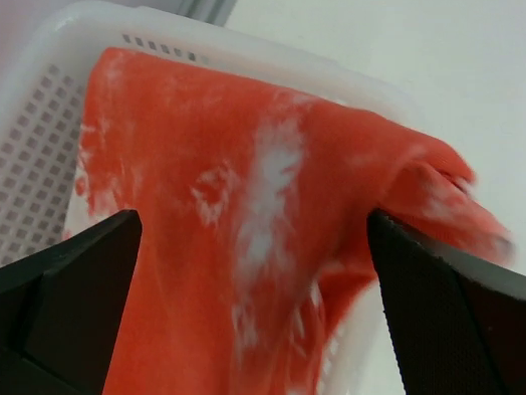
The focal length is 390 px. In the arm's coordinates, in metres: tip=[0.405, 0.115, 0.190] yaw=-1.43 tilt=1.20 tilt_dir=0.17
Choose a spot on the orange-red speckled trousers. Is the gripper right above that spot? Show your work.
Orange-red speckled trousers: at (251, 198)
Spot straight below the gripper: (253, 228)
Gap right in the image ≈ -0.001 m
Gap up in the image ≈ 0.013 m
Image right, in the arm's axes = (cos(yaw), sin(yaw)) = (cos(-1.43), sin(-1.43)) = (0.140, -0.990)
Image up, in the arm's axes = (-sin(yaw), cos(yaw)) = (0.990, 0.140)
Move = gap right × image right + gap up × image up = -0.001 × (0.140, -0.990) + 0.013 × (0.990, 0.140) = (0.013, 0.003) m
Goal = tip + move = (0.405, 0.115) + (0.013, 0.003) = (0.418, 0.118) m
Distance to move = √(0.013² + 0.003²) = 0.013 m
Lined up (within 0.02 m)? 0.013 < 0.02, so yes
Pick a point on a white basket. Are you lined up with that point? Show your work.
White basket: at (152, 22)
Spot straight below the gripper: (253, 228)
Gap right in the image ≈ -0.071 m
Gap up in the image ≈ 0.145 m
Image right, in the arm's axes = (cos(yaw), sin(yaw)) = (cos(-1.43), sin(-1.43)) = (0.140, -0.990)
Image up, in the arm's axes = (-sin(yaw), cos(yaw)) = (0.990, 0.140)
Move = gap right × image right + gap up × image up = -0.071 × (0.140, -0.990) + 0.145 × (0.990, 0.140) = (0.134, 0.091) m
Goal = tip + move = (0.405, 0.115) + (0.134, 0.091) = (0.539, 0.206) m
Distance to move = √(0.134² + 0.091²) = 0.162 m
Lined up (within 0.02 m)? 0.162 ≥ 0.02, so no
